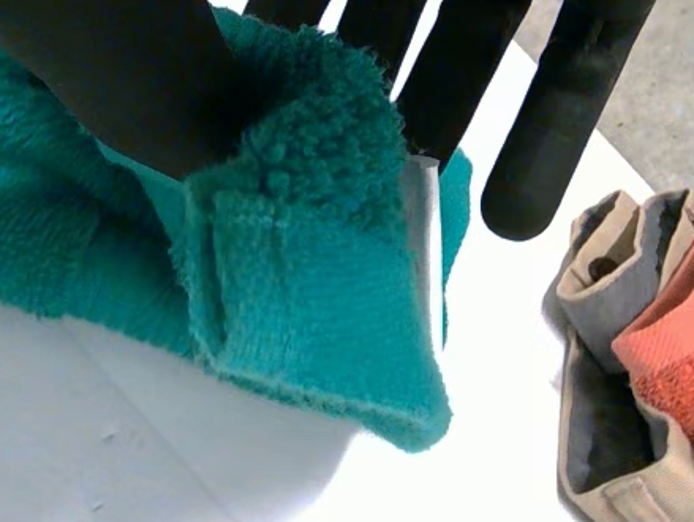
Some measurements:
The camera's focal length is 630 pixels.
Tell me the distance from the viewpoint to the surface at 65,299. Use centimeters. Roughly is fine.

15 cm

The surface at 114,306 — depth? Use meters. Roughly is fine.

0.15 m

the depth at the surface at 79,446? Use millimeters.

144 mm

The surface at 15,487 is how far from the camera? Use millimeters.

132 mm

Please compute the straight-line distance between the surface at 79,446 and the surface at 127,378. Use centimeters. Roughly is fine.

2 cm

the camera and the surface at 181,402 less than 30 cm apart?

Yes

